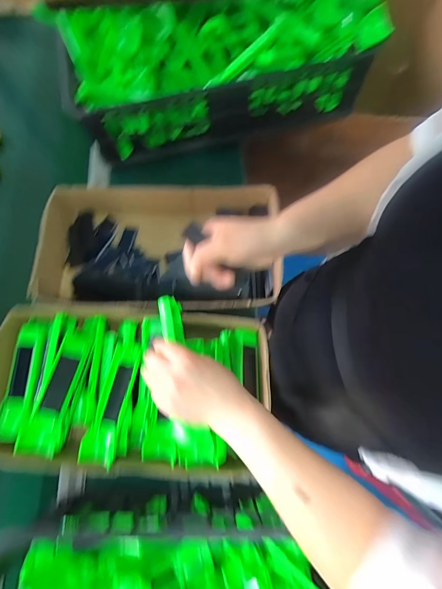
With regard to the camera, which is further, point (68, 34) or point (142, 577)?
point (68, 34)

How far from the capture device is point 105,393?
0.43 m

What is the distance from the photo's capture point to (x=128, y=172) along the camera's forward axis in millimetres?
651

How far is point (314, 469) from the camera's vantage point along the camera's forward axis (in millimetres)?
253

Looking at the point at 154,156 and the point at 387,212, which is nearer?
the point at 387,212

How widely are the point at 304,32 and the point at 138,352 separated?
0.63 meters

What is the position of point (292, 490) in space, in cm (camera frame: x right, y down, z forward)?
(6.2, 17.0, 24.8)

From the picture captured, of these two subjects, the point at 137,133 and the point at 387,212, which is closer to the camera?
the point at 387,212

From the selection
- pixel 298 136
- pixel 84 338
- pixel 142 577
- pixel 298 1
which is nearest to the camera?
pixel 142 577

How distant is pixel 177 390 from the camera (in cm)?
28.1

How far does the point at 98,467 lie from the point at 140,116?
598mm

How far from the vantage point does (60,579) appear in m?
0.36

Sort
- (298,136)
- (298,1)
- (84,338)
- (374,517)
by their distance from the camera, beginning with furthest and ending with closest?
(298,136), (298,1), (84,338), (374,517)

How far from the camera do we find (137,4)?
44.2 centimetres

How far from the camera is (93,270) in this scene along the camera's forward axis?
53.2 centimetres

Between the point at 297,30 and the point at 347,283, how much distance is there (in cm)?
50.0

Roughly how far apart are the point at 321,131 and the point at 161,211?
0.43 metres

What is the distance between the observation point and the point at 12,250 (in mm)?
1518

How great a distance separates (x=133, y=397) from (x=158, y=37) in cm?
60.3

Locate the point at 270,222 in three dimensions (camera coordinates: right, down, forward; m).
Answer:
(0.053, -0.077, 0.306)

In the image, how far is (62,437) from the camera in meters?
0.41

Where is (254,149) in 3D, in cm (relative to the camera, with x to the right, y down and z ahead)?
(8.2, -35.0, 68.9)

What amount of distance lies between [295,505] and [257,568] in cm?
20.8
